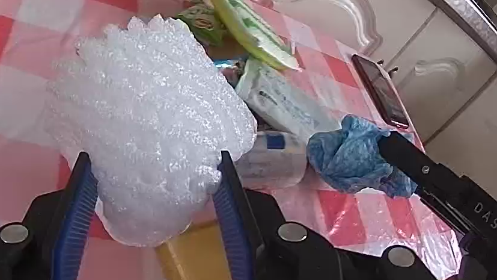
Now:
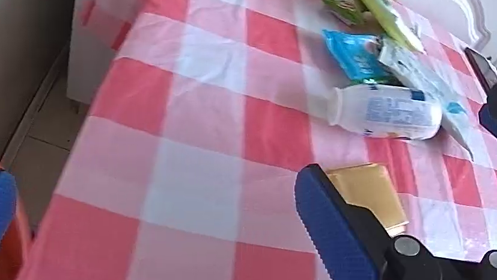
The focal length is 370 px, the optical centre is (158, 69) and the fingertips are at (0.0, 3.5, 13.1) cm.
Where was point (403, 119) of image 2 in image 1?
[256, 173]
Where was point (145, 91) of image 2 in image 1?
out of view
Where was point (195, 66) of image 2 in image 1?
[4, 119]
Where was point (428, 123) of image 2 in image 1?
[289, 173]
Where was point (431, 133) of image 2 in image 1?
[295, 182]
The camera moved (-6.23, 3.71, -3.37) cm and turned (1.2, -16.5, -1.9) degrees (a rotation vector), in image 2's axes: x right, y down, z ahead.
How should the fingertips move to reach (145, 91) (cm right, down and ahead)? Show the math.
Match in image 1: out of view, so can't triangulate
Depth ≈ 25.3 cm
Right of the camera = (x - centre x) · depth / focal length = (145 - 158) · 25.3 / 370 = -0.9 cm
Down from the camera = (y - centre y) · depth / focal length = (91 - 69) · 25.3 / 370 = 1.5 cm
From the fingertips = (right, down, depth) - fingertips = (-0.9, 1.5, 25.3) - (0.0, 3.5, 13.1) = (-0.9, -2.0, 12.2) cm
Between the fingers? no
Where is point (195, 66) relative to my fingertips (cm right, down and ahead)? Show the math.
Match in image 1: (4, 119)
Lens distortion: too large to triangulate
Depth ≈ 28.0 cm
Right of the camera = (x - centre x) · depth / focal length = (195 - 158) · 28.0 / 370 = 2.8 cm
Down from the camera = (y - centre y) · depth / focal length = (66 - 69) · 28.0 / 370 = -0.2 cm
From the fingertips = (right, down, depth) - fingertips = (2.8, -0.2, 28.0) - (0.0, 3.5, 13.1) = (2.8, -3.7, 14.9) cm
Between the fingers? no
